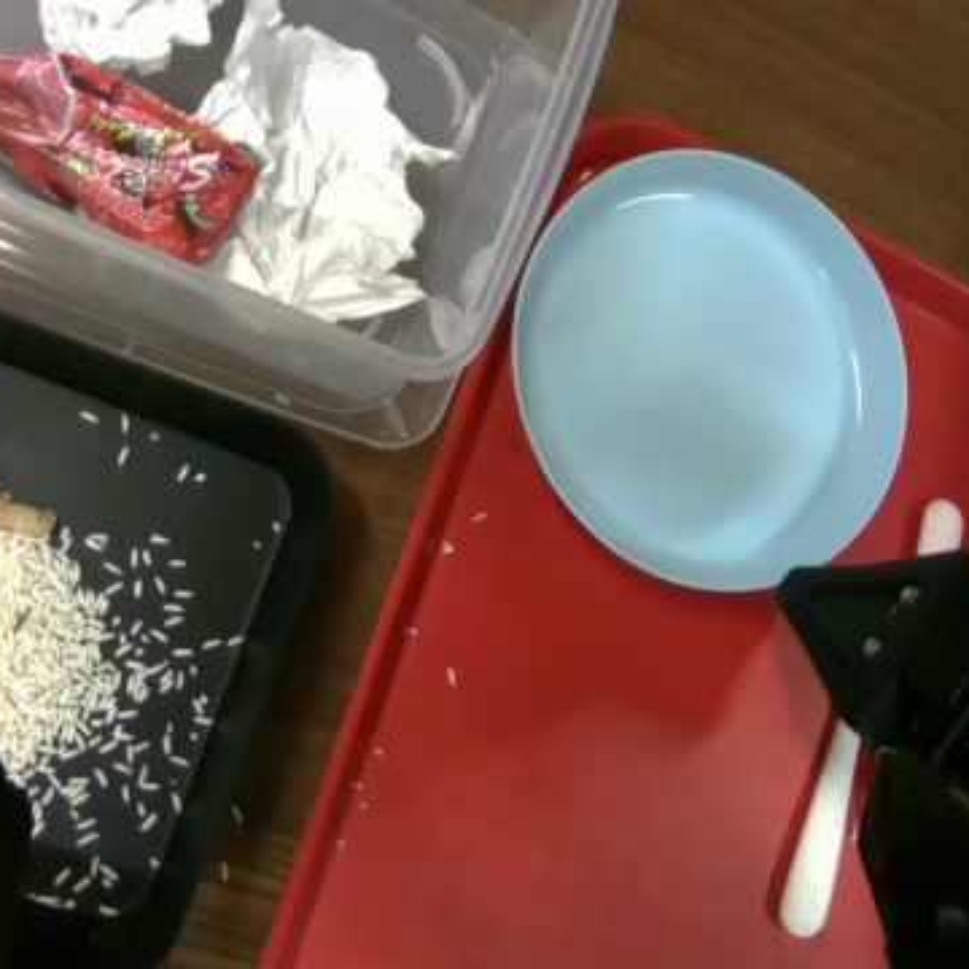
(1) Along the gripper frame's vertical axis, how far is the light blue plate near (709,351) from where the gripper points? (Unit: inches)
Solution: down by 1.7in
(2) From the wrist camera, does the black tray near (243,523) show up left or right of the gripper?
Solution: left
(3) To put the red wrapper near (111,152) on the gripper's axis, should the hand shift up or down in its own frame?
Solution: up
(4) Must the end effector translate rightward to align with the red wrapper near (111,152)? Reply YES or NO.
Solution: NO
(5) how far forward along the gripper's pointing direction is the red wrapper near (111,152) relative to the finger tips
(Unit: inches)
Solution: 9.8in
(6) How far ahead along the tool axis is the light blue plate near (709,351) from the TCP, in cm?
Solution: 29.6cm
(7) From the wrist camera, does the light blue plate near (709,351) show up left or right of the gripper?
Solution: right
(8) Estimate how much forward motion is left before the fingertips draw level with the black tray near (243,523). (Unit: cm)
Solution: 21.0cm
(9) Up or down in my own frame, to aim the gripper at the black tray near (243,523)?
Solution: down
